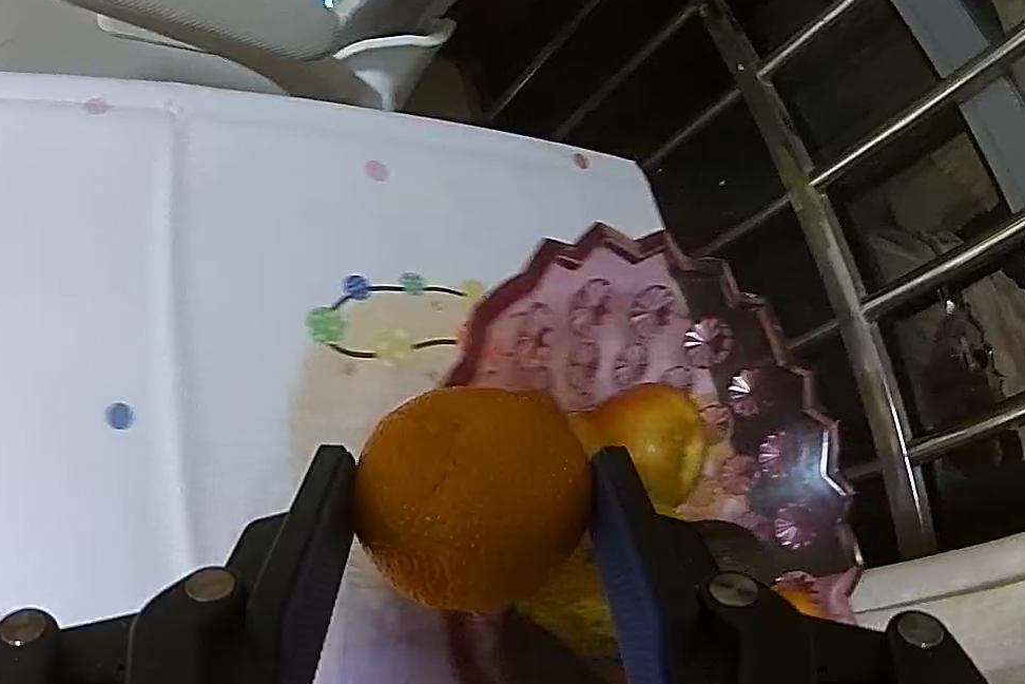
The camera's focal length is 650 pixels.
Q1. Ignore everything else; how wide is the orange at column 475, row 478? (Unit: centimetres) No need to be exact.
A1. roughly 4 centimetres

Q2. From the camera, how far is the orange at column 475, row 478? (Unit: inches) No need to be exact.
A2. That's 4 inches.

